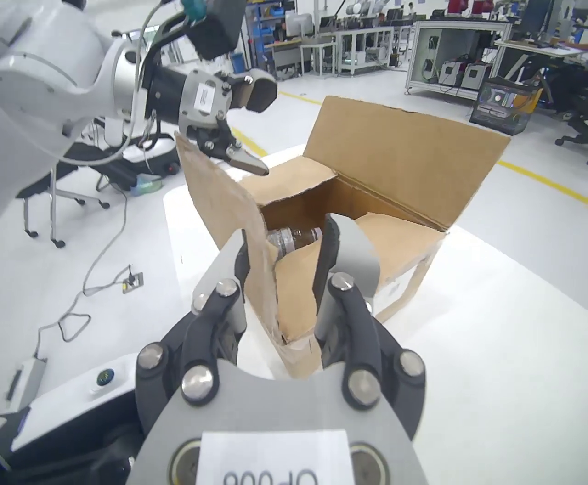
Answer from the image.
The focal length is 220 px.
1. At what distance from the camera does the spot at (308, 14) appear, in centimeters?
Its depth is about 412.3 centimeters.
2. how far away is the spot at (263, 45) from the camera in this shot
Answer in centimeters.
448.9 centimeters from the camera.
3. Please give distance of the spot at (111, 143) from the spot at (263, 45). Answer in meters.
I'd say 4.301 meters.
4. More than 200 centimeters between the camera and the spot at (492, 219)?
no
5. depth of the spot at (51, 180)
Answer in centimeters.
Somewhere near 146.6 centimeters.
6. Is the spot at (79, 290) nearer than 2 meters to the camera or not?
yes
